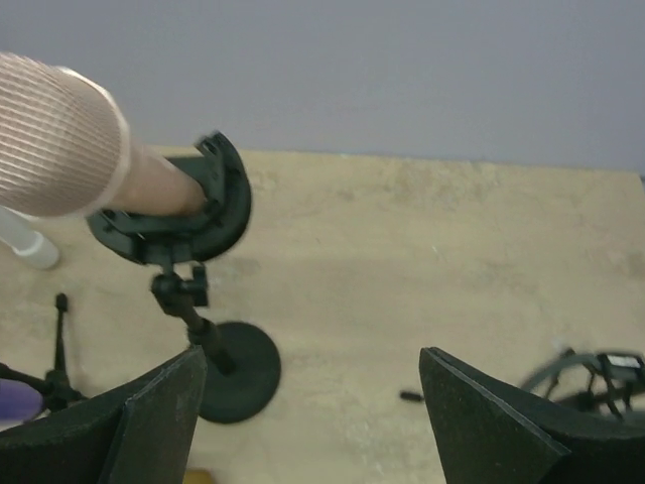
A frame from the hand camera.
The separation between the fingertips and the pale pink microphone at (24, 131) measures 4.2 inches.
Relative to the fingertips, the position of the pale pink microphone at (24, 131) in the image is higher.
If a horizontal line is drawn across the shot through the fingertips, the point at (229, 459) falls below it.
